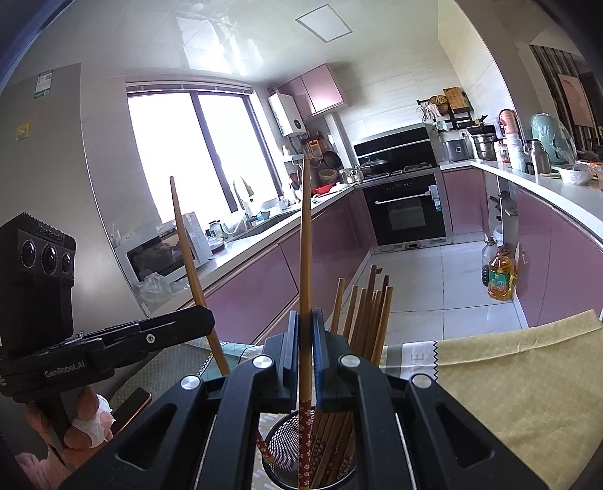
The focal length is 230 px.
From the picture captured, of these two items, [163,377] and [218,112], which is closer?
[163,377]

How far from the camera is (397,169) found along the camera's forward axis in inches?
87.50

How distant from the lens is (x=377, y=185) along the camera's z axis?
6.961 feet

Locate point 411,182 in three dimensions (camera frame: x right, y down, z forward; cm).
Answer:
(102.8, -74.4, 194.4)

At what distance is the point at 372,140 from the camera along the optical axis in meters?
2.31

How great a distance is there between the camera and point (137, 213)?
1.08 metres

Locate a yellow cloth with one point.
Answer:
[516, 377]

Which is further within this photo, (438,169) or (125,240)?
(438,169)

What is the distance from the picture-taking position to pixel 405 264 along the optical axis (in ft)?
6.68

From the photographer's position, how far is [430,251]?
6.766 ft

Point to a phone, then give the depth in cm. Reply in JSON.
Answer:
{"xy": [130, 408], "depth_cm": 32.0}

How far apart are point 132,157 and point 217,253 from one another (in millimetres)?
853

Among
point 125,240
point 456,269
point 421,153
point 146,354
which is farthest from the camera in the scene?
point 421,153

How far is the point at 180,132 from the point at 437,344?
1.99m

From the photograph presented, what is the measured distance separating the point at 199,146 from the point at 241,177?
22.80 inches

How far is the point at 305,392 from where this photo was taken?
0.362 ft

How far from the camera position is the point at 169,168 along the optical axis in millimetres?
1359

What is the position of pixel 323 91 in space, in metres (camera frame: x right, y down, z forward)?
(0.236, -1.942, 2.115)

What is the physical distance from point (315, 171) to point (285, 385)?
2.77 metres
